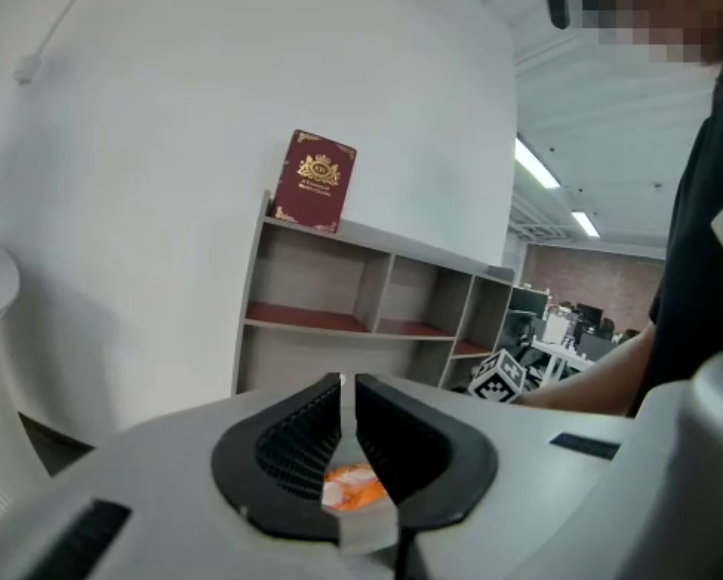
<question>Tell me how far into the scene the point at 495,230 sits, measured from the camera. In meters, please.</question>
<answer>Maybe 0.873 meters.</answer>
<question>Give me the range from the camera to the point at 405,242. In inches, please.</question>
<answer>Roughly 26.9 inches from the viewpoint.</answer>
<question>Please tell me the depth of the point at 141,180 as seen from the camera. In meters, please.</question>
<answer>It's roughly 0.362 meters from the lens.</answer>
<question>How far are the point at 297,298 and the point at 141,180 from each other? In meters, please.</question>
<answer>They're about 0.518 meters apart.</answer>
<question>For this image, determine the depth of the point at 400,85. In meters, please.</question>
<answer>Its depth is about 0.563 meters.</answer>
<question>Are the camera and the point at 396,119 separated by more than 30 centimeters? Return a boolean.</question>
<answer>True</answer>
